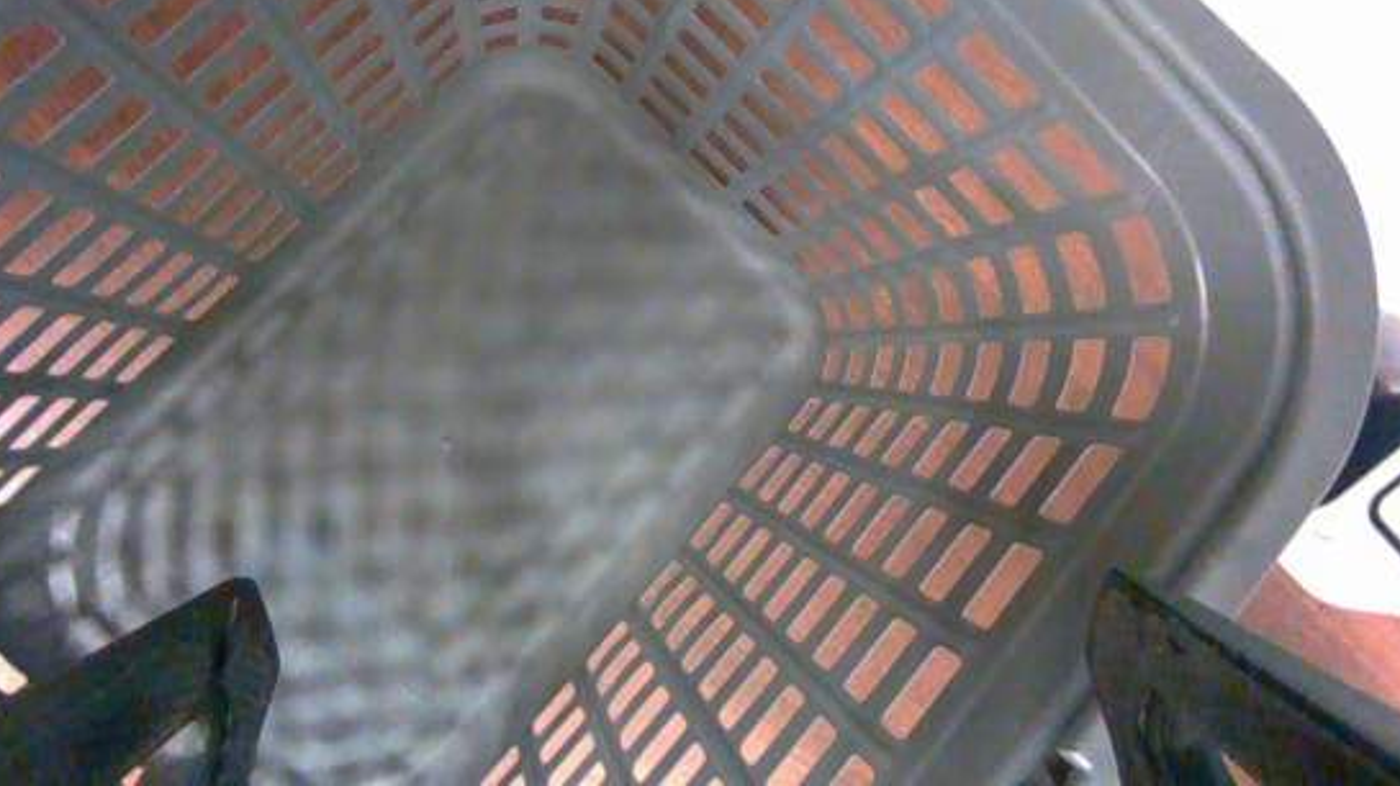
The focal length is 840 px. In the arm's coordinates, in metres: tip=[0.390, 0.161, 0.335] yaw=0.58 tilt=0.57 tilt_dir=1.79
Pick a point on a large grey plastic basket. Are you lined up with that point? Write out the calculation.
Large grey plastic basket: at (676, 350)
Spot straight below the gripper: (539, 441)
Error right in the picture ≈ 0.066 m
Error up in the picture ≈ 0.045 m
Picture right, in the arm's axes = (cos(yaw), sin(yaw)) = (cos(0.58), sin(0.58)) = (0.836, 0.548)
Picture up, in the arm's axes = (-sin(yaw), cos(yaw)) = (-0.548, 0.836)
Move = error right × picture right + error up × picture up = 0.066 × (0.836, 0.548) + 0.045 × (-0.548, 0.836) = (0.031, 0.074) m
Target = tip + move = (0.390, 0.161) + (0.031, 0.074) = (0.421, 0.235) m
Length of the move = √(0.031² + 0.074²) = 0.080 m
Lined up (within 0.02 m)? 0.080 ≥ 0.02, so no
